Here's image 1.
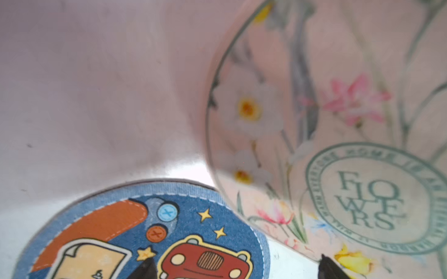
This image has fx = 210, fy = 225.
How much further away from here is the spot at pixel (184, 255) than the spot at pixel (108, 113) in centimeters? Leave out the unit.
3.4
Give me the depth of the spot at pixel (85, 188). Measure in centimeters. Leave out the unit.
12.5
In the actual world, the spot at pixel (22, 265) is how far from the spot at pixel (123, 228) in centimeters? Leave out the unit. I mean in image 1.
6.0
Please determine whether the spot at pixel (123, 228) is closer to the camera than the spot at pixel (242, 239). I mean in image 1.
yes
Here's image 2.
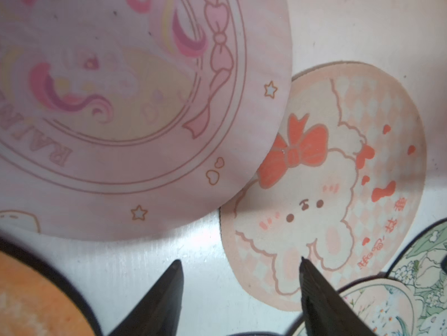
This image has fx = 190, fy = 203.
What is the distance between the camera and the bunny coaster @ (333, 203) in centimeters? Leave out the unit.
13.4
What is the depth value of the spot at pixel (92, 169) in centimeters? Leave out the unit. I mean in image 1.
12.2
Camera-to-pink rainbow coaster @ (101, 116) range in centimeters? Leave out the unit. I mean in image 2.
9.3
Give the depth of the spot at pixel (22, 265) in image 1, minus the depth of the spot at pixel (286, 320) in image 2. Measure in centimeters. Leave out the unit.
-2.4
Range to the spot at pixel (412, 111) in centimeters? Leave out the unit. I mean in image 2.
13.1
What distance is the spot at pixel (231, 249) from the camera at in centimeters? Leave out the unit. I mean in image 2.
12.4
